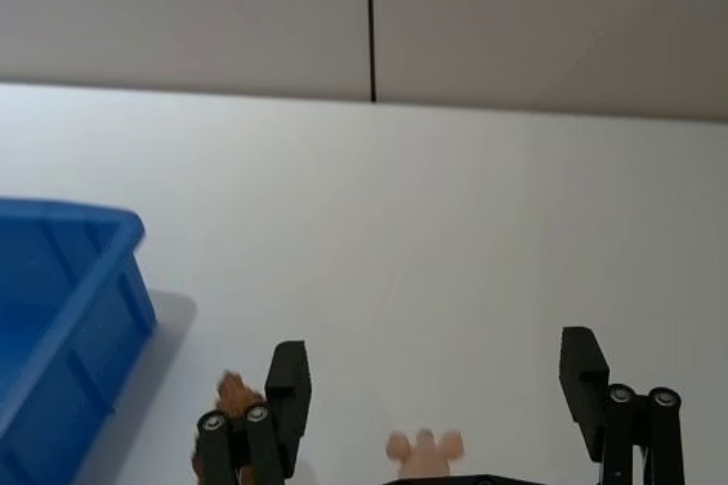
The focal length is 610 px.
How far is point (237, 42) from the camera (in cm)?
50.4
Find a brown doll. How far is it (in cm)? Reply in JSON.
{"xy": [427, 459], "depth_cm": 27.9}
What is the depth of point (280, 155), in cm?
46.1
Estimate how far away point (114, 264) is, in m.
0.278
